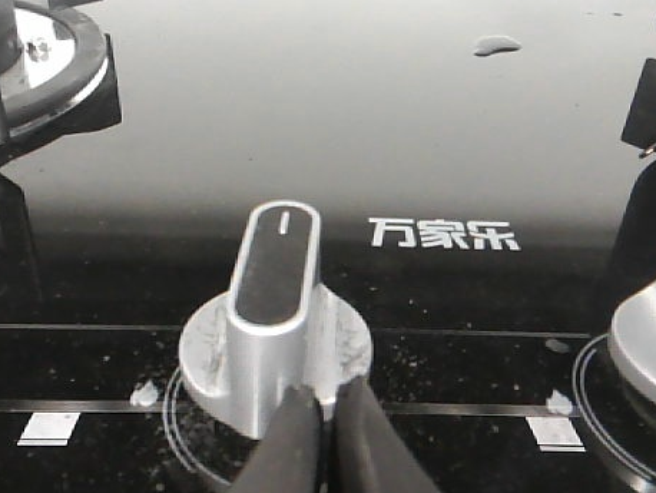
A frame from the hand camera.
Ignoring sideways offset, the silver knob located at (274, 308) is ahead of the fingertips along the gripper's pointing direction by 0.9 in.
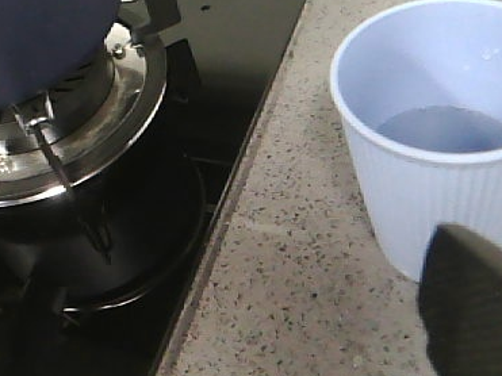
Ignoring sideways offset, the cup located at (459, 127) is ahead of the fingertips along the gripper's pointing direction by 6.5 in.
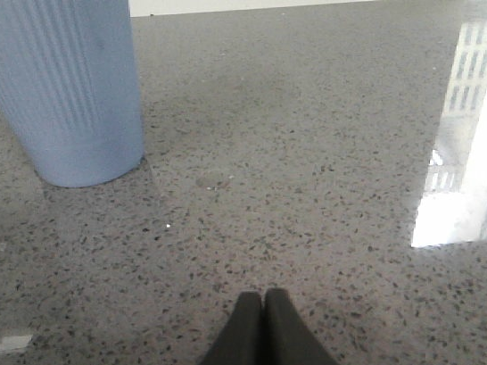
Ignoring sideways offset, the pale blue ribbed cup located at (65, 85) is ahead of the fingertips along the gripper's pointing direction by 3.9 in.
